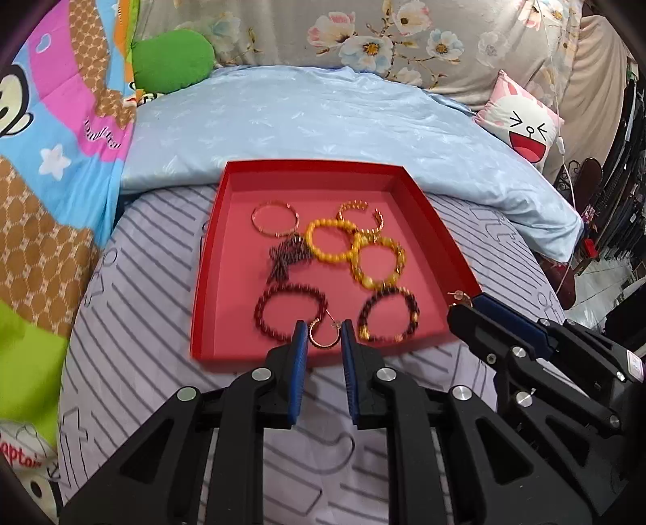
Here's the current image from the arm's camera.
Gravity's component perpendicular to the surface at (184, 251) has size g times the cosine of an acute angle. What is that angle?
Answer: 0°.
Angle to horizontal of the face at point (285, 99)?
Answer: 1°.
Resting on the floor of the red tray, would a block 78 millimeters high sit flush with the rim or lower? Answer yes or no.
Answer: No.
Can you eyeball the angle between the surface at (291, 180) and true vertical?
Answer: 5°.
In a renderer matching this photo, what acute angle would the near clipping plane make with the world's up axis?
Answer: 51°.
